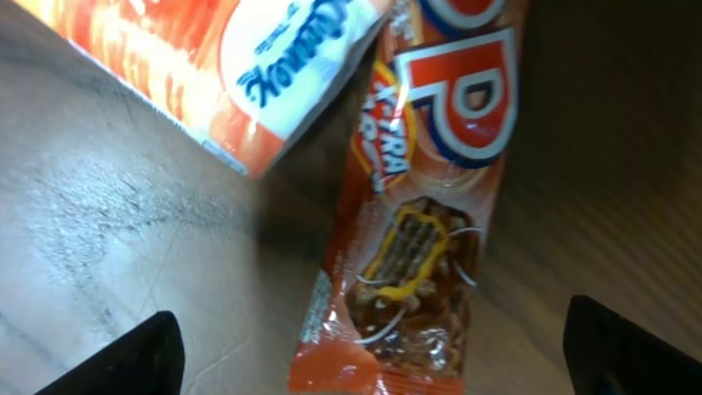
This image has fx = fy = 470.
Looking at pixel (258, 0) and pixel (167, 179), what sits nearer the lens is pixel (258, 0).
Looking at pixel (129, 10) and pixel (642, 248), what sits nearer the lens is pixel (129, 10).
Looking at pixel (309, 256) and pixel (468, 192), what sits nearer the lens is pixel (468, 192).
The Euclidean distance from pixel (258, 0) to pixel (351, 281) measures 0.070 m.
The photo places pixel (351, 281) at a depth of 0.120 m.
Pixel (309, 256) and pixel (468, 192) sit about 0.051 m from each other.
